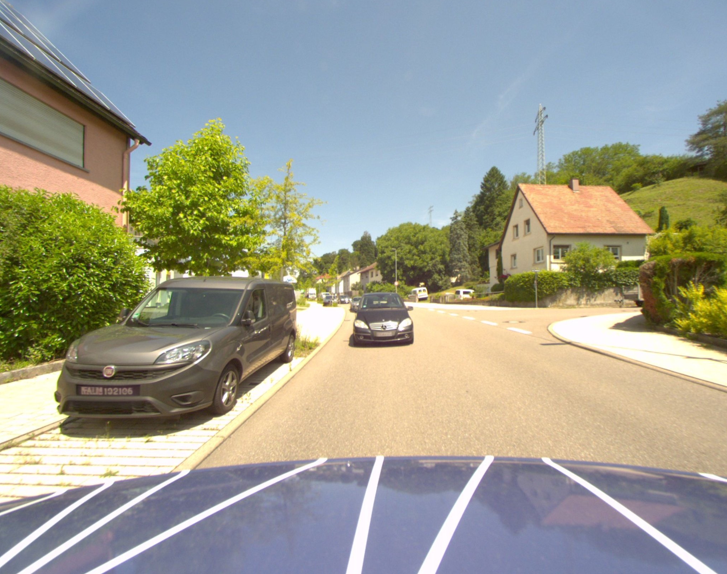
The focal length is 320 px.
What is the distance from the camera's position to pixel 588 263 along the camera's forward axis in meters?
23.3

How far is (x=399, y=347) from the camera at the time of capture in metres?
9.75

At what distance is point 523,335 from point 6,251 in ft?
42.3

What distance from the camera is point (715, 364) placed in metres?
6.15

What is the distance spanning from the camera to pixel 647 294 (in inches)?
375

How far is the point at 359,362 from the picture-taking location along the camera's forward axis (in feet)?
25.8

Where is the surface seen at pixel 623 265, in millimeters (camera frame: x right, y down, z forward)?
(20839, -1724, 24874)

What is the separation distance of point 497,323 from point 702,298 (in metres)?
7.32

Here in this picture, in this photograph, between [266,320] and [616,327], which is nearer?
[266,320]

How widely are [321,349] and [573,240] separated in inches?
966

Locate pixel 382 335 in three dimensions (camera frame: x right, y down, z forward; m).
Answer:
(0.58, 1.46, 9.67)

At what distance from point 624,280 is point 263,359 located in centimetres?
2636

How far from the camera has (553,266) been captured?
25196mm

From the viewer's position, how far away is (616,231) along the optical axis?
25017mm

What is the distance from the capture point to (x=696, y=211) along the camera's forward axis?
128ft

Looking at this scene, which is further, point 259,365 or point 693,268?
point 693,268

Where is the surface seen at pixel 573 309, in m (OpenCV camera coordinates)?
(14.94, 1.58, 22.21)

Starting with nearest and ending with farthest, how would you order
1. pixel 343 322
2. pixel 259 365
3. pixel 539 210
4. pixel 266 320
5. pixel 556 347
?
pixel 259 365 → pixel 266 320 → pixel 556 347 → pixel 343 322 → pixel 539 210

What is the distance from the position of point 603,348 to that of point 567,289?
57.3ft

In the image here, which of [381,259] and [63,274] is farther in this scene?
[381,259]

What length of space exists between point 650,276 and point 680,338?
2.05 meters

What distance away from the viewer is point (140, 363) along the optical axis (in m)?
3.54

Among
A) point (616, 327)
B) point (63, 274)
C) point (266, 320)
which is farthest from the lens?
point (616, 327)
